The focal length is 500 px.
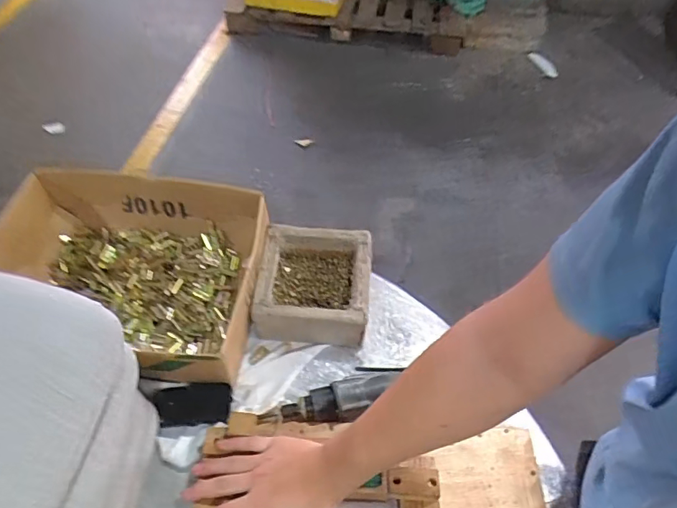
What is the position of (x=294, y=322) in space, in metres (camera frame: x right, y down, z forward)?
(-0.064, 0.098, 0.696)

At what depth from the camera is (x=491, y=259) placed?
1790 mm

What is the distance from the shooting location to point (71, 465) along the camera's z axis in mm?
339

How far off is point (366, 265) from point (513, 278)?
1.230 metres

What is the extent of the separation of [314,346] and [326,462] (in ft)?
0.803

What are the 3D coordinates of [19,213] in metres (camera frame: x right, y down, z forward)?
(-0.539, -0.068, 0.818)

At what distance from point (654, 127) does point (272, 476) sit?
2.217 metres

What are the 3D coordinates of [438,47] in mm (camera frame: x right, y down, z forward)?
(476, -980, 2482)

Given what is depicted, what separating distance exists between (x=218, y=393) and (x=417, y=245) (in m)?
1.199

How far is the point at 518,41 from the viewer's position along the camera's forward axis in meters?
2.236

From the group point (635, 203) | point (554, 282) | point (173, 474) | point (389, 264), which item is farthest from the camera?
point (389, 264)

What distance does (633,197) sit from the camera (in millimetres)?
286

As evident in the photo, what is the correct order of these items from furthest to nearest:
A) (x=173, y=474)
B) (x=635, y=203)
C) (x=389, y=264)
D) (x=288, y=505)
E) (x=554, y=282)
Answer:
(x=389, y=264) → (x=173, y=474) → (x=288, y=505) → (x=554, y=282) → (x=635, y=203)

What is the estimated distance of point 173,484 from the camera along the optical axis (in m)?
0.606

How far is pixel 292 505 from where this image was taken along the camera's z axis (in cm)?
50.4

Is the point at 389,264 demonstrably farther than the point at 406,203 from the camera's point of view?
No

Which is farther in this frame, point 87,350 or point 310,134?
point 310,134

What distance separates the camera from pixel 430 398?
0.427 m

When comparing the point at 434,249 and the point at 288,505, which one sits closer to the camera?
the point at 288,505

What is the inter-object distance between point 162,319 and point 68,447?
421 millimetres

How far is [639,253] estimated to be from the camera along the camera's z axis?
0.286 meters

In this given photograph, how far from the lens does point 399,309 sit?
2.558 ft

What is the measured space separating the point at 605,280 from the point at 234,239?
0.613 metres
